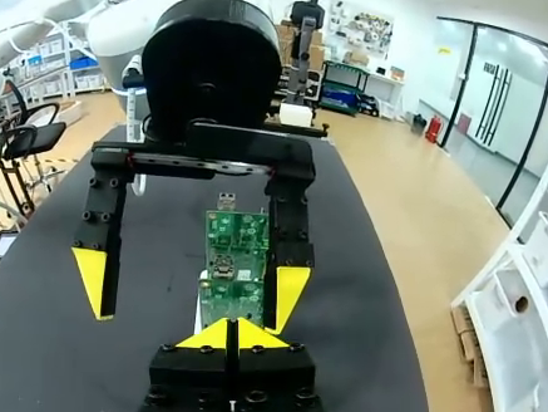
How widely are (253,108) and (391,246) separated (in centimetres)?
170.6

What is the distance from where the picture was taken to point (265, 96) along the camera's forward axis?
0.13 meters

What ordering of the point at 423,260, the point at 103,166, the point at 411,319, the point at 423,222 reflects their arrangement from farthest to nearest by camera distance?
the point at 423,222
the point at 423,260
the point at 411,319
the point at 103,166

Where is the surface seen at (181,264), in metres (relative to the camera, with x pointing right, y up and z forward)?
(-0.132, -0.083, 0.357)

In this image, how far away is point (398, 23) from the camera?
3234mm

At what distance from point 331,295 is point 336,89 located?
3830mm

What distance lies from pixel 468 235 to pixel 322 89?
2746 millimetres

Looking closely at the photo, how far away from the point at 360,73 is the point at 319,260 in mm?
4151

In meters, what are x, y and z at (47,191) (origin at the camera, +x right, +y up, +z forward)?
(-1.642, 0.145, 1.416)

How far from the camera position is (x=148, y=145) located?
141 mm

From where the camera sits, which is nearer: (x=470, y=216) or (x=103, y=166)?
(x=103, y=166)

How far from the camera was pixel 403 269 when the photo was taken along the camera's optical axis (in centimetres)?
147.1

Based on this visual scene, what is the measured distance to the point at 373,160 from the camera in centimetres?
258.8

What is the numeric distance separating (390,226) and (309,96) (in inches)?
90.17

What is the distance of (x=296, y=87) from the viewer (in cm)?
237.3

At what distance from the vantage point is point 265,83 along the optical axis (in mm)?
119

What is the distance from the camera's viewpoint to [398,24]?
10.655ft

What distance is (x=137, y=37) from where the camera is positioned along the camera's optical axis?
0.20 metres

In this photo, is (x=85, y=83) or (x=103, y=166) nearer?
(x=103, y=166)

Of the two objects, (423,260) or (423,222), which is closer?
(423,260)

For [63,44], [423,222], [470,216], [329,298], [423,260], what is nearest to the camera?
[329,298]

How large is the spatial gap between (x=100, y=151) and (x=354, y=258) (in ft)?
1.27

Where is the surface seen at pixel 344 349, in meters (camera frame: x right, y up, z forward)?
(0.092, -0.175, 0.288)
